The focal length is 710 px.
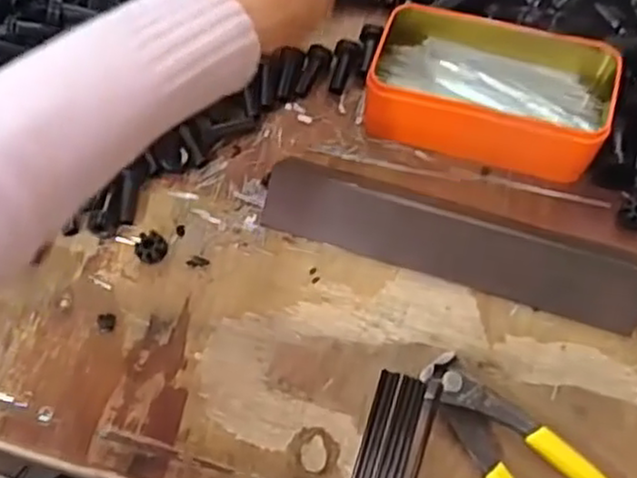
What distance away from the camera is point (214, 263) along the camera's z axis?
0.421 meters

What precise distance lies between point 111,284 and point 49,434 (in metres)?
0.091

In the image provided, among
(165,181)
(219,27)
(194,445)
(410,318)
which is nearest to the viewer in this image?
(219,27)

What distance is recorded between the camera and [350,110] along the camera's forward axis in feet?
1.559

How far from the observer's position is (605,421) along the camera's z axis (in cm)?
38.3

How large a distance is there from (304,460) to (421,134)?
0.215m

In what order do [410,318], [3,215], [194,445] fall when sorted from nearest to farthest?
[3,215], [194,445], [410,318]

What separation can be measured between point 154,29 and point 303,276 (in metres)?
0.177

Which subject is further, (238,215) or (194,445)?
(238,215)

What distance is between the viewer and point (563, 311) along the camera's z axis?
1.335ft

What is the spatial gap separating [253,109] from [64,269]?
0.161 meters

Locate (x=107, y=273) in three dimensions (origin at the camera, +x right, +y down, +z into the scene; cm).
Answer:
(-12.7, 2.0, 41.7)

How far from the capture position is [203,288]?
16.29 inches

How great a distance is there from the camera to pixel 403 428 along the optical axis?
1.070 ft

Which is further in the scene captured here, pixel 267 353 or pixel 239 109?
pixel 239 109

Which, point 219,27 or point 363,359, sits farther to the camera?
point 363,359

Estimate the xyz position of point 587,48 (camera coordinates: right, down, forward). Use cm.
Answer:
(16.4, -11.7, 44.3)

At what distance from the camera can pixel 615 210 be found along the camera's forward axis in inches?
17.31

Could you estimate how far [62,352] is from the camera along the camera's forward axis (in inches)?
15.54

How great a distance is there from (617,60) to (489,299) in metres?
0.163

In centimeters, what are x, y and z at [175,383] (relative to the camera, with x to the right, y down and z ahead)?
(-7.9, 8.0, 38.7)

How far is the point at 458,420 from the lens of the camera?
375mm

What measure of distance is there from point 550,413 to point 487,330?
5.4 centimetres
